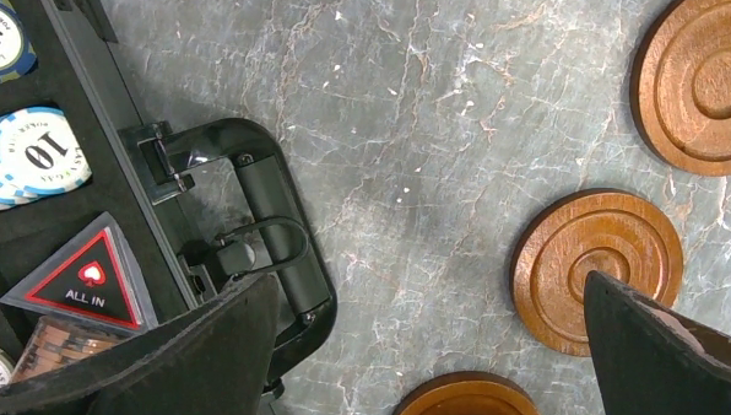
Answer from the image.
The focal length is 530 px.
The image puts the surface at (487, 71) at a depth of 289 mm.
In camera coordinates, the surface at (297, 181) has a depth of 308 mm.
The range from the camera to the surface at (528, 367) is 340 mm.
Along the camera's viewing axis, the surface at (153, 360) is 91 mm out.
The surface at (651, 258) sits 308 mm from the camera.
